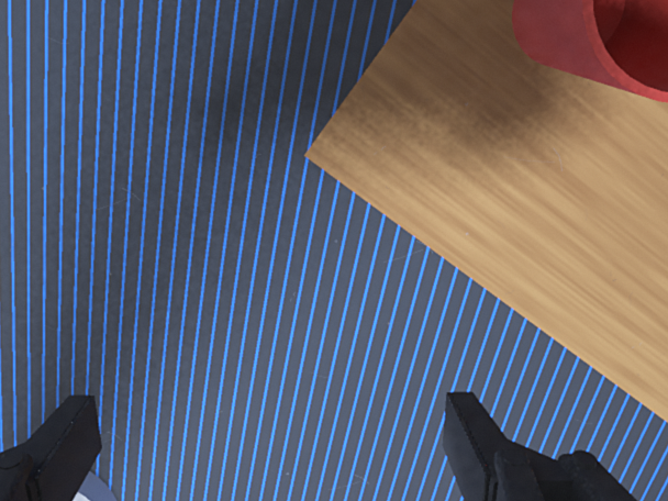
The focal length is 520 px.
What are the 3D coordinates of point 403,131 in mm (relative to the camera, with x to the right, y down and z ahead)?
(34, -59, 262)

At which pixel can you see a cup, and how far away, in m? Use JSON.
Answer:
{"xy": [646, 36], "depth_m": 0.225}

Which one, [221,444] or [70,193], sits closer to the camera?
[70,193]

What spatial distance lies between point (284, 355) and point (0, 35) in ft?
0.730

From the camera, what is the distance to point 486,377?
0.311m

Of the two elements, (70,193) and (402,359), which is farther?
(402,359)

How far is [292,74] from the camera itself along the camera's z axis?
0.253 meters

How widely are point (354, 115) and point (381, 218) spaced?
55mm

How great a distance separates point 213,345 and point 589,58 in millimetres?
231

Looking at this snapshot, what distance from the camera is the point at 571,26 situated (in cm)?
17.3

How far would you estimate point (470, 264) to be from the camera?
28.6 cm

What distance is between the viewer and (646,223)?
11.05 inches

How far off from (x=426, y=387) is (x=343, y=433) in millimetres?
60

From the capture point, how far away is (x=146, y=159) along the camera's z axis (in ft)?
0.868

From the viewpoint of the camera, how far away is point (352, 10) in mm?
244

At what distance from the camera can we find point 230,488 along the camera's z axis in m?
0.336

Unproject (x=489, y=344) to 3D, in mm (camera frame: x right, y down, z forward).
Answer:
(88, 54, 303)
